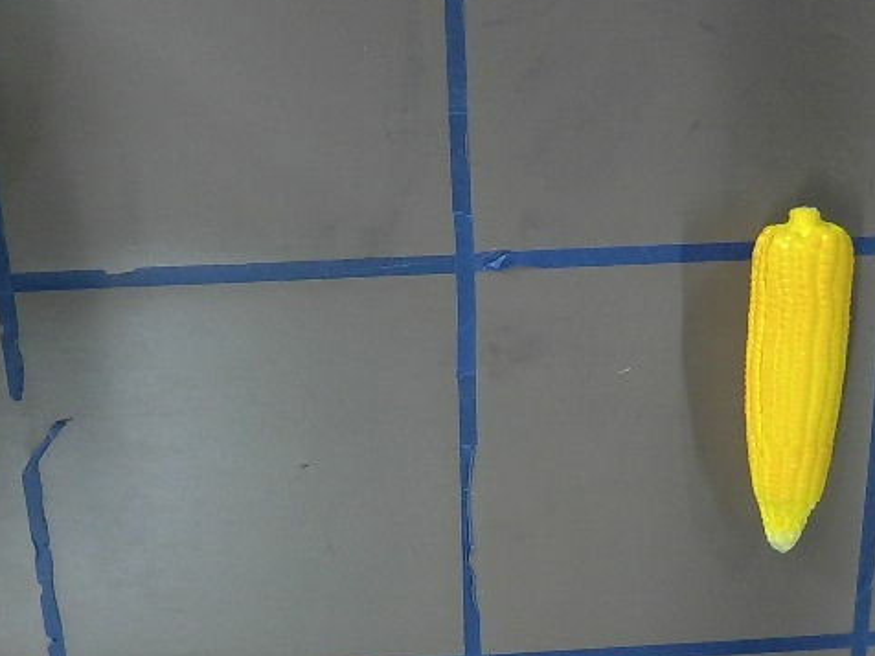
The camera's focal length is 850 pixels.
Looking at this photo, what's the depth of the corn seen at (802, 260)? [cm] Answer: 42
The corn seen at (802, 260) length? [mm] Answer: 188
